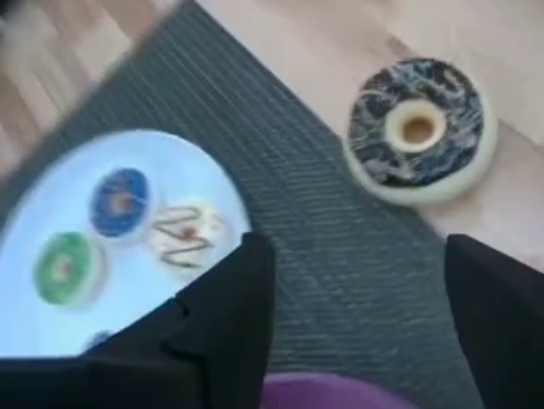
the donut near 422,133 span across (mm) ... 77
the purple plate observed depth (mm) ... 241
